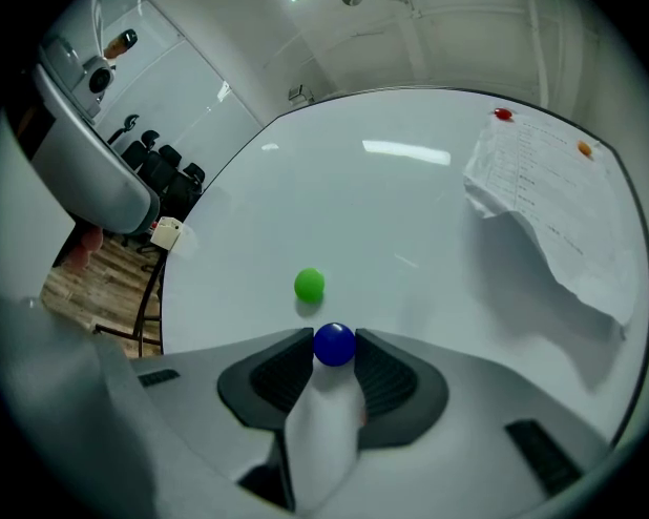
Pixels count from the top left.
Where in the image do you see a blue magnet, and how far from the camera (in centimeters)?
(335, 344), 10.8 cm
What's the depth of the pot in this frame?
No pot in view.
please estimate depth for point (346, 277)
12.9 cm.
Give me the depth of the green magnet.
13.2 cm.
